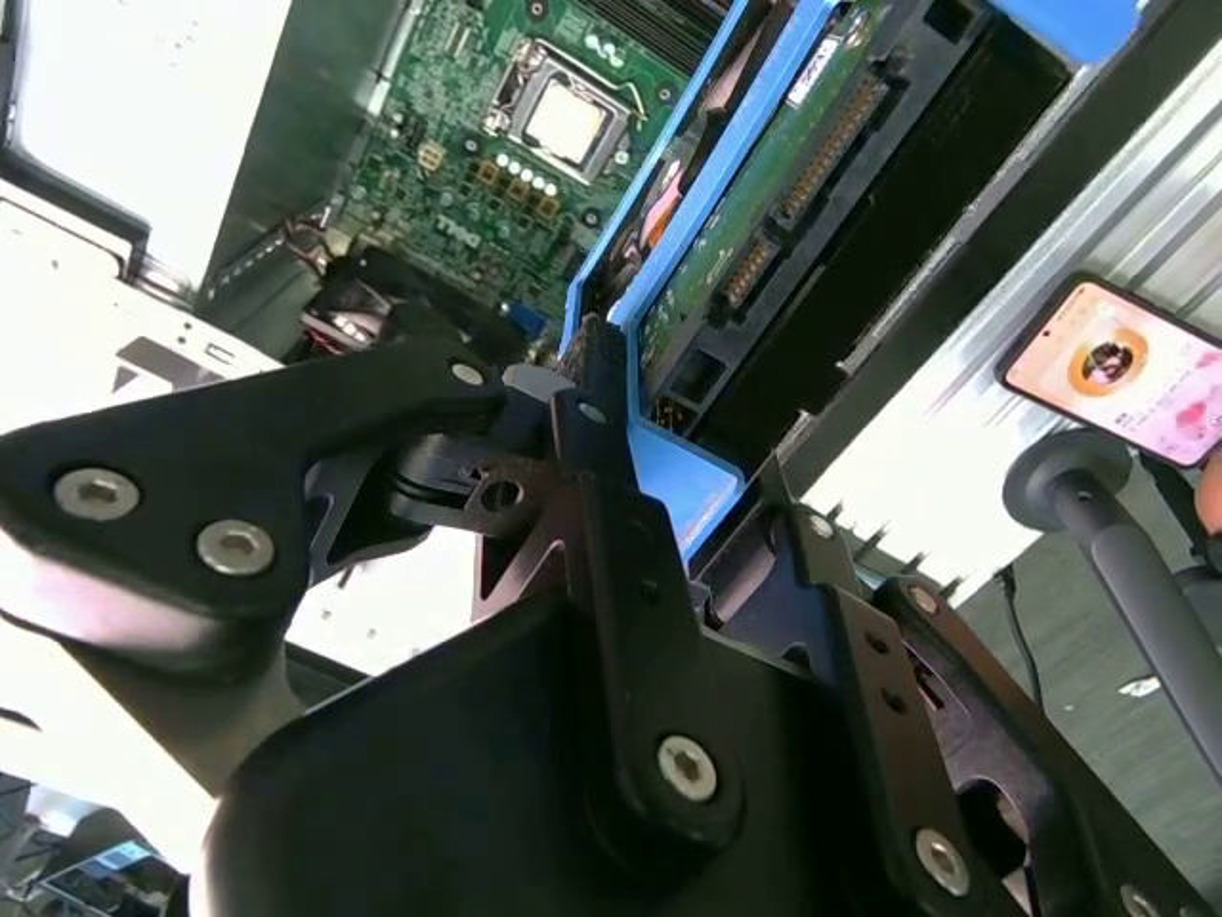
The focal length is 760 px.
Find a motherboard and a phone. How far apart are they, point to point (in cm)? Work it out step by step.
Motherboard: pixel (524, 113), depth ≈ 38.8 cm
Phone: pixel (1110, 362), depth ≈ 45.4 cm
Difference across the image ≈ 36.8 cm
Depth difference = 45.4 - 38.8 = 6.6 cm
Total distance = √(difference across the image² + depth difference²) = √(36.8² + 6.6²) = 37.4 cm
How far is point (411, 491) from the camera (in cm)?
10.6
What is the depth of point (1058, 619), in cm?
170.1
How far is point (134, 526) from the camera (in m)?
0.07
